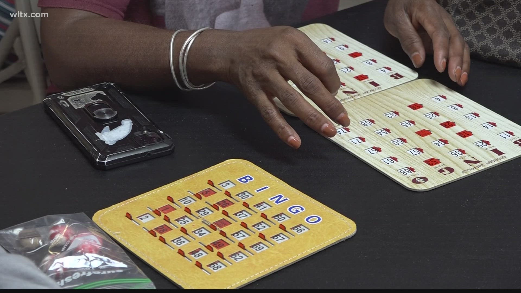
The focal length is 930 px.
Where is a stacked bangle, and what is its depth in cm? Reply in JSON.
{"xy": [183, 62], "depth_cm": 103.9}
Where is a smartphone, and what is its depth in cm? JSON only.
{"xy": [108, 126], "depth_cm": 96.1}
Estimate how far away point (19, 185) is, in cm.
90.8
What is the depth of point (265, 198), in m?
0.888
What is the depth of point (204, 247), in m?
0.828
